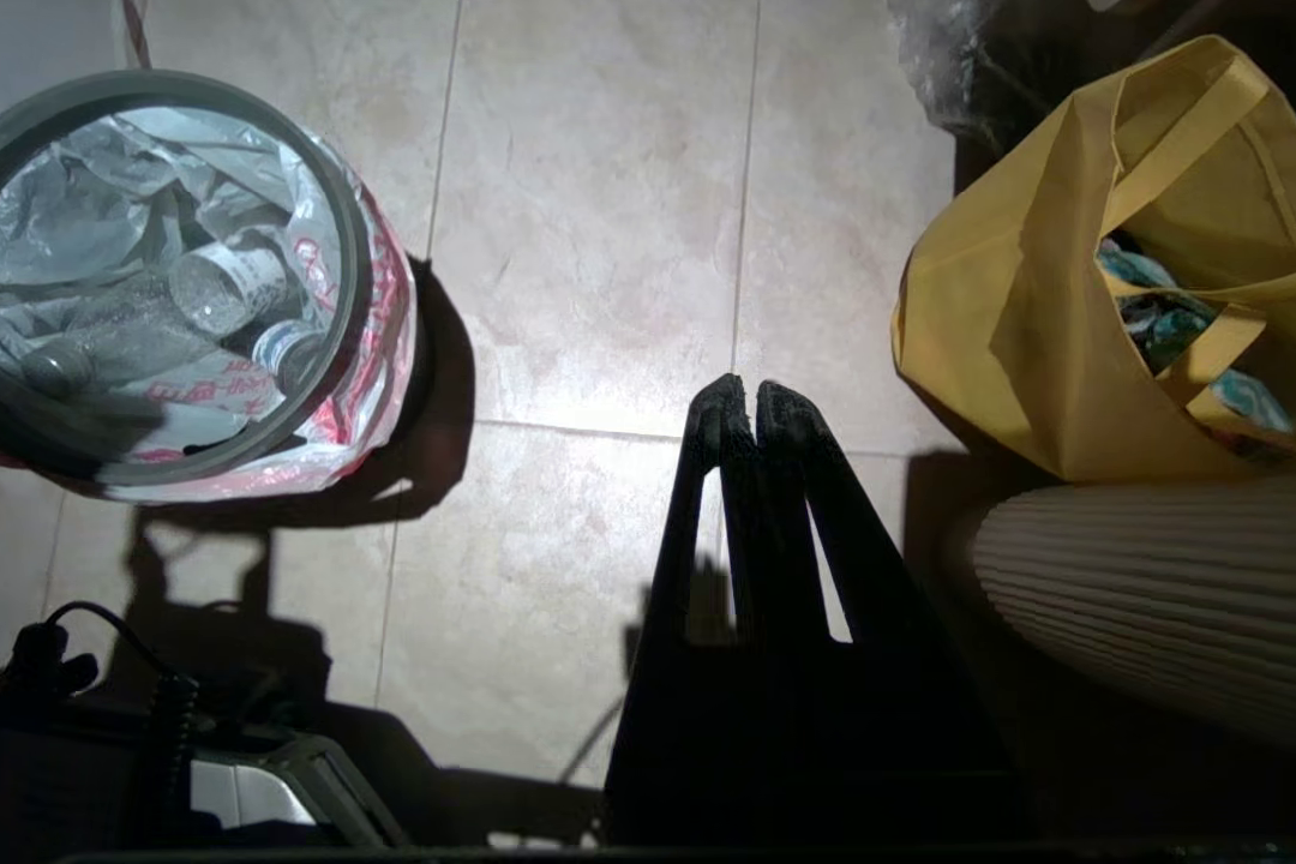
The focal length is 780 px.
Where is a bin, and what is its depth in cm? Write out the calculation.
Pixel: (359, 240)
Edges: (169, 71), (169, 502)
Size in pixels = 502 − 71 = 431 px
Actual size ≈ 25.6 cm
Distance from the camera = focal length × actual size / size in pixels = 780 × 25.6 / 431 = 46.3 cm
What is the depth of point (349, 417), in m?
0.479
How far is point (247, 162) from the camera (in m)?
0.493
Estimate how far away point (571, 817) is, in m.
0.713
